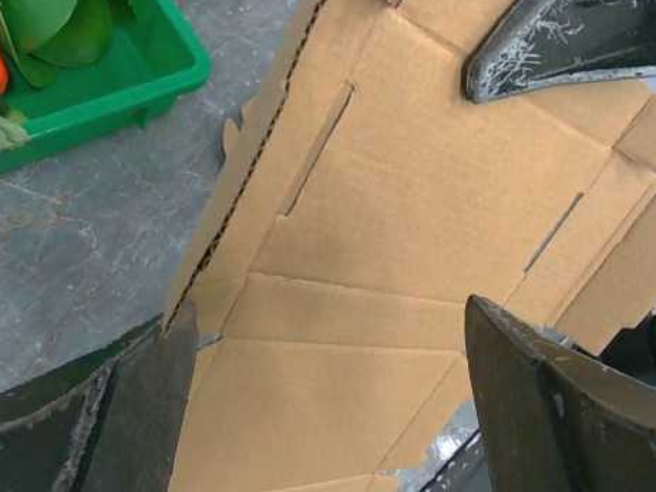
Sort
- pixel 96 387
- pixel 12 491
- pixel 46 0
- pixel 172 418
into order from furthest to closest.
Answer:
pixel 46 0 > pixel 172 418 > pixel 96 387 > pixel 12 491

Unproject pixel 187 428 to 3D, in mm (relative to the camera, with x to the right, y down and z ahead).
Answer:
(-45, 59, 180)

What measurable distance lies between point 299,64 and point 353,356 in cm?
11.1

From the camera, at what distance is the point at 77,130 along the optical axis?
35.9 cm

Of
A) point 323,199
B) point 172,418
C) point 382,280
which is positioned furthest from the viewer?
point 382,280

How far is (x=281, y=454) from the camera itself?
0.703ft

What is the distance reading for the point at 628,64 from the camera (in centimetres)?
16.2

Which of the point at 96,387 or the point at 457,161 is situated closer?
the point at 96,387

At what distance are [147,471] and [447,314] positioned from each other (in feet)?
0.440

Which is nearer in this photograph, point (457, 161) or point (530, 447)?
point (530, 447)

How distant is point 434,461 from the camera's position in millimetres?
425

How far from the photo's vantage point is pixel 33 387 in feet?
0.297

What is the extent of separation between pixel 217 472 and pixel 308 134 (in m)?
0.130

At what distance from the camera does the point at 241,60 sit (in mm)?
471

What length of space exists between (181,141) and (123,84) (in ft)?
0.192

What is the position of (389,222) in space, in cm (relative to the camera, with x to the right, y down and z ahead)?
(1.9, -0.7, 17.2)

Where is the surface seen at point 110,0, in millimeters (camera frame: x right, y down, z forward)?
(-153, -172, 390)

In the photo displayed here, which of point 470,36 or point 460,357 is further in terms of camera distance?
point 460,357

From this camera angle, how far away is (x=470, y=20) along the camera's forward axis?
0.469 feet

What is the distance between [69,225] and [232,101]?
0.164m

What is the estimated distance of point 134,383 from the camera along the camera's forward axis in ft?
0.341

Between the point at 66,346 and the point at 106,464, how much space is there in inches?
11.03

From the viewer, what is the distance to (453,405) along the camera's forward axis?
0.854 ft
